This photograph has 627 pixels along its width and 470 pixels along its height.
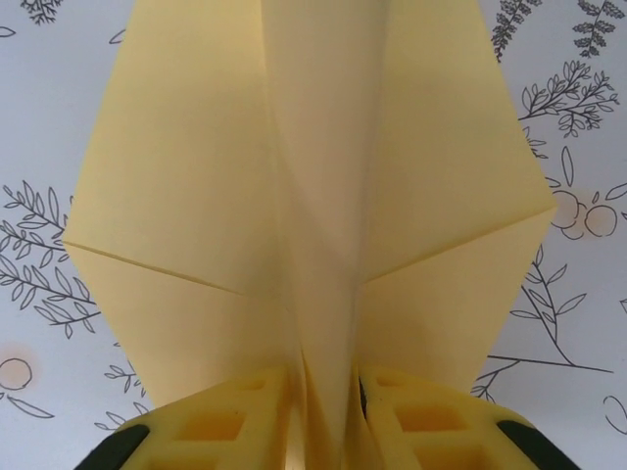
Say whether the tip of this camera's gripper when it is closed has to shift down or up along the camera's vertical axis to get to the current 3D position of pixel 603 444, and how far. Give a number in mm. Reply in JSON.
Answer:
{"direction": "down", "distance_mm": 18}

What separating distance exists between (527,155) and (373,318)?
55 millimetres

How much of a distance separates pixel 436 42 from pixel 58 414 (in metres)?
0.128

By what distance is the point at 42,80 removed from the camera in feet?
0.298

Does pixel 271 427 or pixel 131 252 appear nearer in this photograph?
pixel 271 427

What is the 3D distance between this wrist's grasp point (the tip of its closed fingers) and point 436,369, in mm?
28

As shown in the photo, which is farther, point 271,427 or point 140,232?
point 140,232

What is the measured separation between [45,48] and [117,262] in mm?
54

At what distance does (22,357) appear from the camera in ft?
0.304

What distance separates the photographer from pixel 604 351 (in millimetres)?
96

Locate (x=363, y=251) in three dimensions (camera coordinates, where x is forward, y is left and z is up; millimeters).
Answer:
(91, -11, -4)

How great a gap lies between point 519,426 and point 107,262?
91 millimetres

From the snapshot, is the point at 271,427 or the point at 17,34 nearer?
the point at 271,427

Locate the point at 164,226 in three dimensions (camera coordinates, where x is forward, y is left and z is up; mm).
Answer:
(89, 36, 2)

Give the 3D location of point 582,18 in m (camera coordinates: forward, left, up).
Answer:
(0.093, -0.066, 0.053)

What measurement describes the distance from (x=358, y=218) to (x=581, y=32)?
0.072 m

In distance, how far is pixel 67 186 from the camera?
3.61 inches

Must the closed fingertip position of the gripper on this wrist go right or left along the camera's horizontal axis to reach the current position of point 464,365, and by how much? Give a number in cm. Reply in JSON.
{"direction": "right", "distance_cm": 3.6}

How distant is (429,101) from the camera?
3.50 inches

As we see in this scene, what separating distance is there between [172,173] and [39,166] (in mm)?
34

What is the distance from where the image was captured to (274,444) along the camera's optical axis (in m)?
0.061

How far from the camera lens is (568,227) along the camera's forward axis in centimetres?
9.5

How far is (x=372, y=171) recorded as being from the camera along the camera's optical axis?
3.55 inches

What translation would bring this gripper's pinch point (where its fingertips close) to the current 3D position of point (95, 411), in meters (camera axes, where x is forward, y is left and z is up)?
(0.000, 0.056, -0.008)

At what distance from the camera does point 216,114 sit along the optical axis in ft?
0.288
